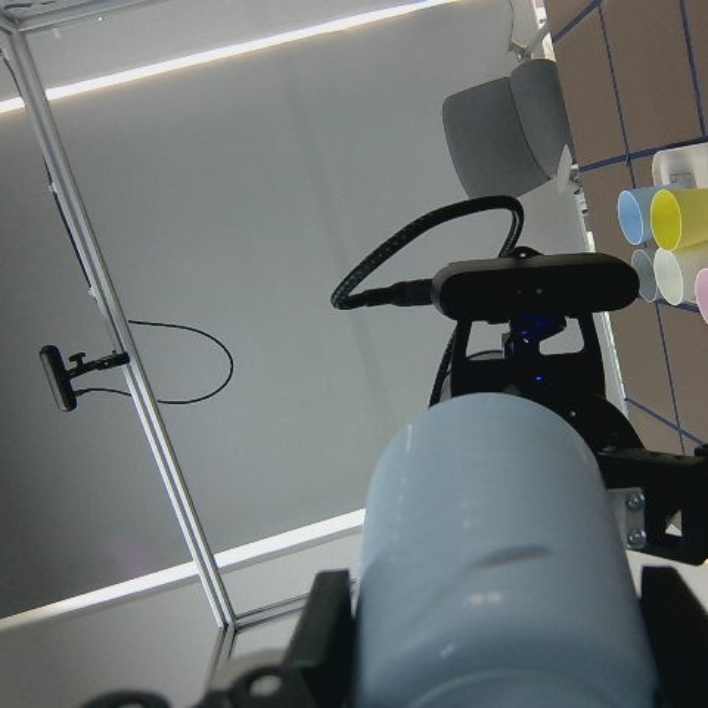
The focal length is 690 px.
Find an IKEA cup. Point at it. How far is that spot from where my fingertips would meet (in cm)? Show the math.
Where the fingertips would meet: pixel (495, 601), depth ~ 16.0 cm
IKEA cup: pixel (686, 217), depth ~ 82.6 cm
Forward = object depth - fingertip depth = 82.6 - 16.0 = 66.6 cm
Right of the fingertips ~ 27.8 cm
Down from the fingertips ~ -22.2 cm
Straight-line distance = sqrt(forward**2 + right**2 + down**2) = sqrt(66.6**2 + 27.8**2 + (-22.2)**2) = 75.5 cm
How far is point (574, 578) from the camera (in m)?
0.119
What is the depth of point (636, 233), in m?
0.947
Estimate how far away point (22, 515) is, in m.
2.462
